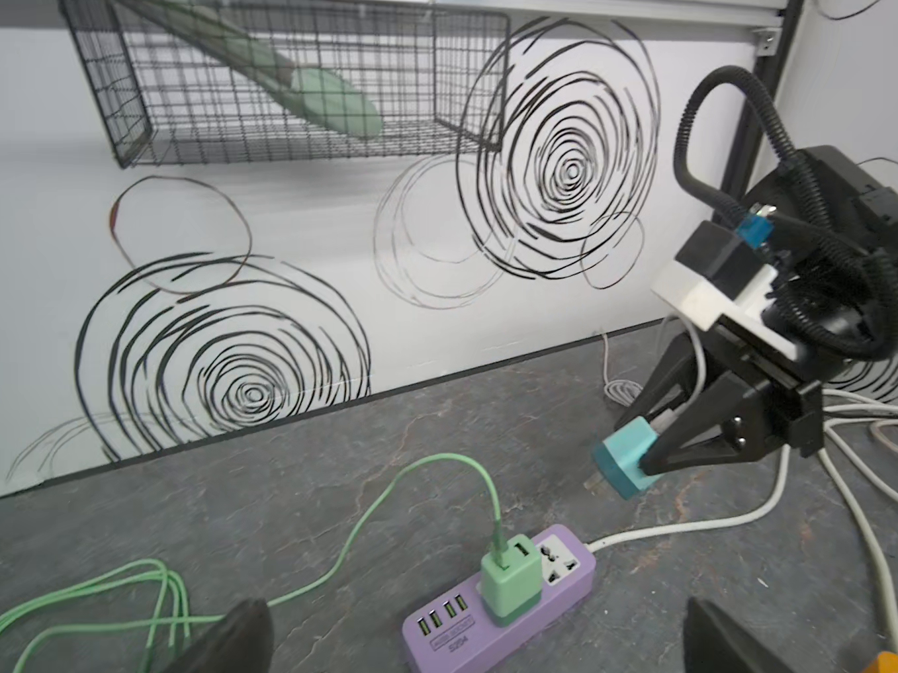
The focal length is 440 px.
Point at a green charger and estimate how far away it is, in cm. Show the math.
Pixel: (508, 581)
Edge pixels: (482, 597), (540, 563)
Apparent size = sqrt((540 - 482)**2 + (597 - 563)**2) = 67 px
Physical size ~ 4.6 cm
Distance = focal length * physical size / apparent size = 440 * 4.6 / 67 = 30.2 cm
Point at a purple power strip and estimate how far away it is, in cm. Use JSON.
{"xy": [458, 664], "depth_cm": 30.2}
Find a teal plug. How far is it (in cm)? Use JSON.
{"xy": [624, 458], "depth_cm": 30.1}
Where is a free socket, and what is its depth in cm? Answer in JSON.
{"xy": [561, 561], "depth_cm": 36.4}
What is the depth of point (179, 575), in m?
0.382
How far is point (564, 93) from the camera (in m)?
0.561
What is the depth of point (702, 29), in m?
0.595
